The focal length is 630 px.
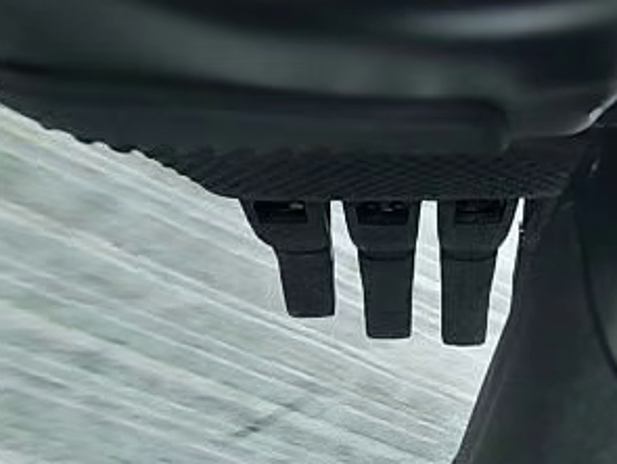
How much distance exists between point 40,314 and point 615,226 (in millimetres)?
577

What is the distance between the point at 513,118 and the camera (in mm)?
60

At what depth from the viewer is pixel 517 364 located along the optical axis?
2.81 inches

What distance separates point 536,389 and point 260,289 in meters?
0.559

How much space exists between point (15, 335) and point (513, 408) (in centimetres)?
56.2

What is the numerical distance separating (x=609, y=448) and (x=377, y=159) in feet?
0.152

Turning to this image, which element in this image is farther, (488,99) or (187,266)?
(187,266)

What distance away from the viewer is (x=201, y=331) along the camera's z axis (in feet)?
1.959

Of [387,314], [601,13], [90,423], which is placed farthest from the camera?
[90,423]

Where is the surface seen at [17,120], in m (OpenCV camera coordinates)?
(-0.244, -0.092, 0.622)

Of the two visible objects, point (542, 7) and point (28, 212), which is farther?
point (28, 212)

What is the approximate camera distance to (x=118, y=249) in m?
0.605

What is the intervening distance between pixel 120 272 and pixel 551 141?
1.838 ft

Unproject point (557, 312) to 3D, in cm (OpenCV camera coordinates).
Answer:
(2.7, 0.9, 6.6)

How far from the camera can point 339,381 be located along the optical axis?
0.609m

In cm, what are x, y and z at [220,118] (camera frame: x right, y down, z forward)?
(-0.8, -1.1, 6.7)

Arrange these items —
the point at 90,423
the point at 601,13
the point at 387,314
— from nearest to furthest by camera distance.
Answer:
the point at 601,13, the point at 387,314, the point at 90,423

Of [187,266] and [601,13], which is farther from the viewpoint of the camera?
[187,266]

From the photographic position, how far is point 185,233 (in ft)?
2.047

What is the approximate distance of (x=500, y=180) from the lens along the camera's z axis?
0.282 ft

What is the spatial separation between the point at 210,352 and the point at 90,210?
162 millimetres

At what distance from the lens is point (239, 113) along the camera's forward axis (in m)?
0.065

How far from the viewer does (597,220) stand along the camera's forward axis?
61 millimetres
